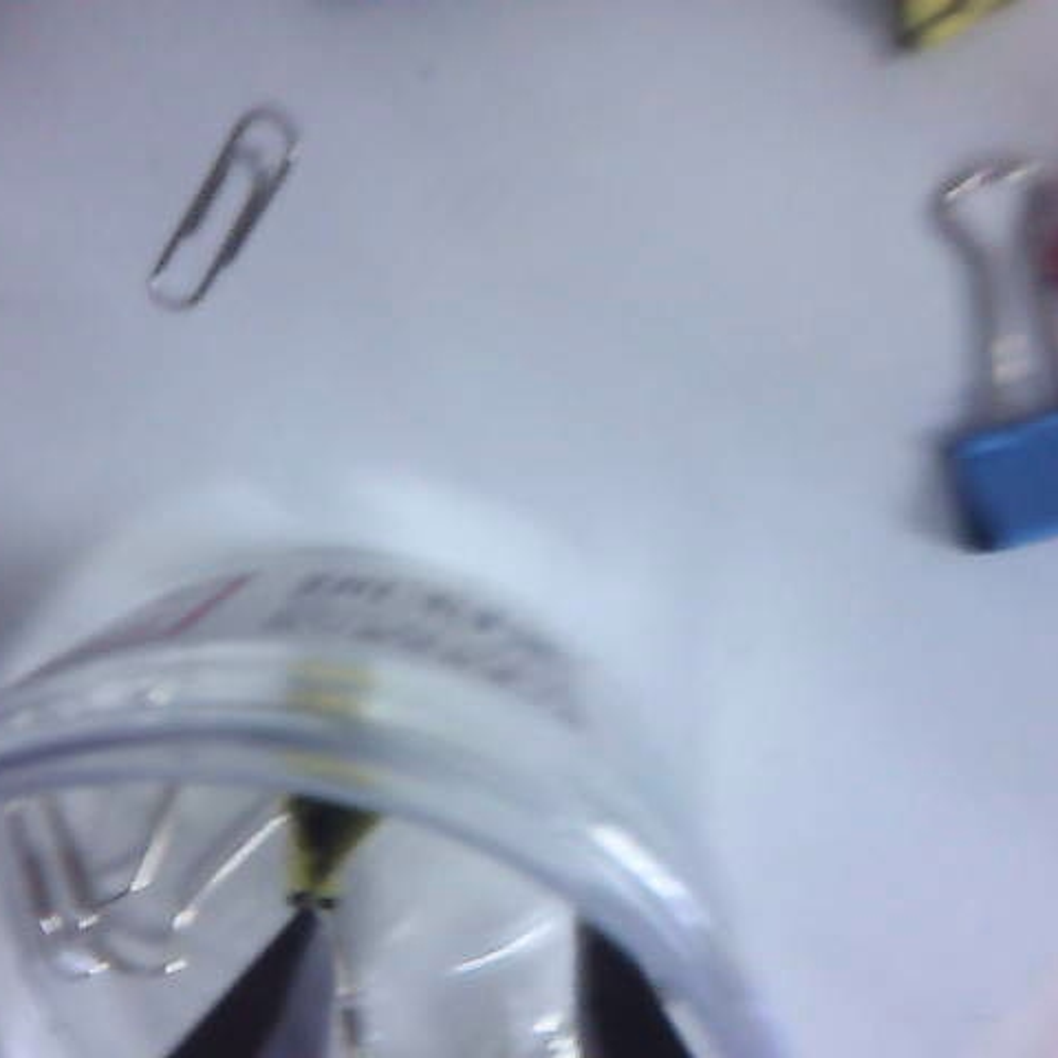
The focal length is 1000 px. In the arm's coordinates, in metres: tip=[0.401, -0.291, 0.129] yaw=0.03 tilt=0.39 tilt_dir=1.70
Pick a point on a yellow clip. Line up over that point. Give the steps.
Yellow clip: pixel (327, 849)
Where the gripper would land: (492, 789)
Offset right in the picture ≈ -0.022 m
Offset up in the picture ≈ -0.011 m
Picture right, in the arm's axes = (cos(yaw), sin(yaw)) = (cos(0.03), sin(0.03)) = (1.000, 0.030)
Picture up, in the arm's axes = (-sin(yaw), cos(yaw)) = (-0.030, 1.000)
Move = offset right · picture right + offset up · picture up = -0.022 · (1.000, 0.030) + (-0.011) · (-0.030, 1.000) = (-0.022, -0.012) m
New position = tip + move = (0.401, -0.291) + (-0.022, -0.012) = (0.379, -0.303) m
Distance to move = √((-0.022)² + (-0.012)²) = 0.025 m
Lined up before moving (within 0.02 m)? 0.025 ≥ 0.02, so no
